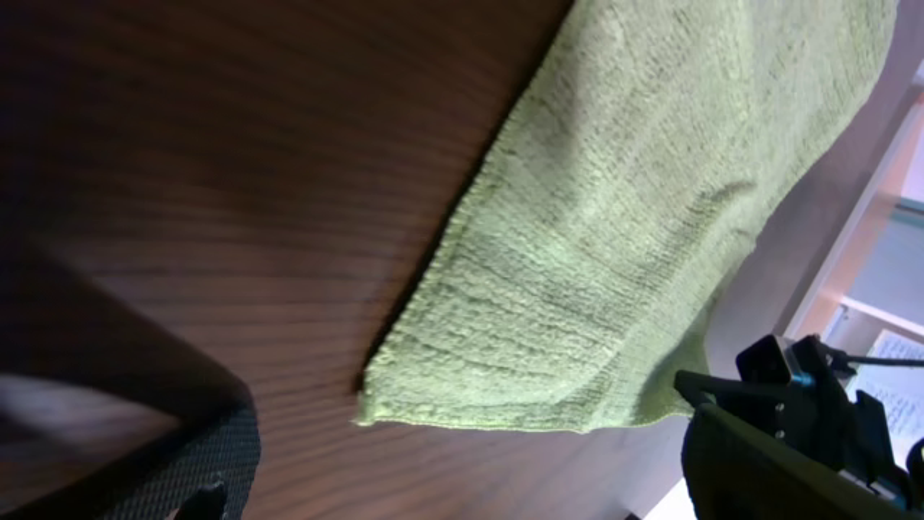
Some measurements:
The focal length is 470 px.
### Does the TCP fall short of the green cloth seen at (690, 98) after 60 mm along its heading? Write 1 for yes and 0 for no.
1

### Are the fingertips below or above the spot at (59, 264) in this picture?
The fingertips appear below the spot at (59, 264) in the picture.

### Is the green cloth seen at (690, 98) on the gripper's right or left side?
Easy: right.

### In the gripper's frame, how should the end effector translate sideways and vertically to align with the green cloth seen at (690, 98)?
It's 87 mm right and 50 mm up in the gripper's frame.

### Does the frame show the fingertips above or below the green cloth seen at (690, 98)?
The fingertips appear below the green cloth seen at (690, 98) in the frame.

